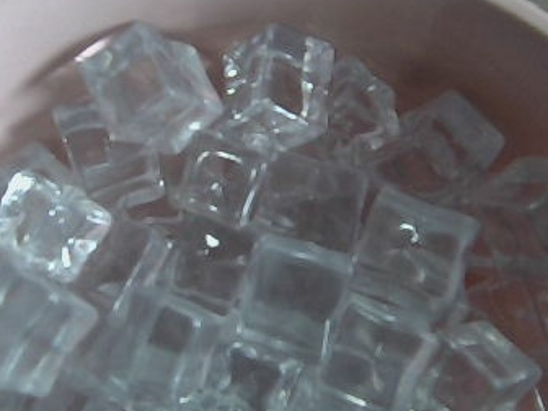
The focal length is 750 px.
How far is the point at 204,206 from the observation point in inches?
7.04

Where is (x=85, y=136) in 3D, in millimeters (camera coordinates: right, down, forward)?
(-45, -17, 179)

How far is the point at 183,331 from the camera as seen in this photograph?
179 mm

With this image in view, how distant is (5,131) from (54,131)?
0.46 inches

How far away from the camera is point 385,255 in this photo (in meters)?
0.179

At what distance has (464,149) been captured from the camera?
0.184 metres

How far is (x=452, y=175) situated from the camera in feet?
0.599

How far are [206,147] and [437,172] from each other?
5.6 centimetres

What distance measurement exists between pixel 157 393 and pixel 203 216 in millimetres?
43

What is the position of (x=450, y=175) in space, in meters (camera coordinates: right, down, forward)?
(0.043, -0.007, 0.183)

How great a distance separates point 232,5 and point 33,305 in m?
0.082

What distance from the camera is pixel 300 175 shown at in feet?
0.587

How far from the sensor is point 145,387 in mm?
180

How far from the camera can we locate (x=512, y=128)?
0.584 ft

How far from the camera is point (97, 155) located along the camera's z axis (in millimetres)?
179

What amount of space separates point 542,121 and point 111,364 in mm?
114

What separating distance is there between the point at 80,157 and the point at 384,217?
0.074 meters

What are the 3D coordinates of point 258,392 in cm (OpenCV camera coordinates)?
(-0.4, 4.4, 18.1)
